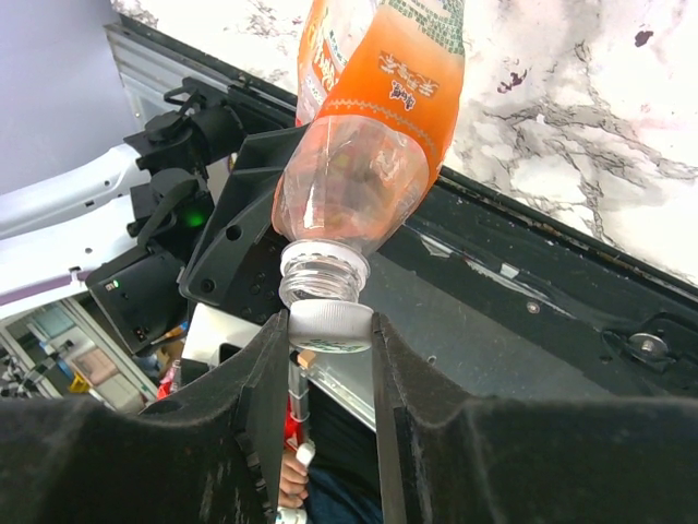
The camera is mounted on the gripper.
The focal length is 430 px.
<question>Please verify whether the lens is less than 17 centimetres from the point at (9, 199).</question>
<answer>No</answer>
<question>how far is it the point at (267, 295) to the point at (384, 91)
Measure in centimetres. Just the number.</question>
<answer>16.0</answer>
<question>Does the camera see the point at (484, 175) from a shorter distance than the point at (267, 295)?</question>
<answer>No</answer>
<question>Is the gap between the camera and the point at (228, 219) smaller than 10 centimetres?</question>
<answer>No</answer>
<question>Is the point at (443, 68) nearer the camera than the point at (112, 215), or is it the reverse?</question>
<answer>point at (443, 68)</answer>
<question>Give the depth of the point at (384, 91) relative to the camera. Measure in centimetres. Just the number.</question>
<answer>14.0</answer>
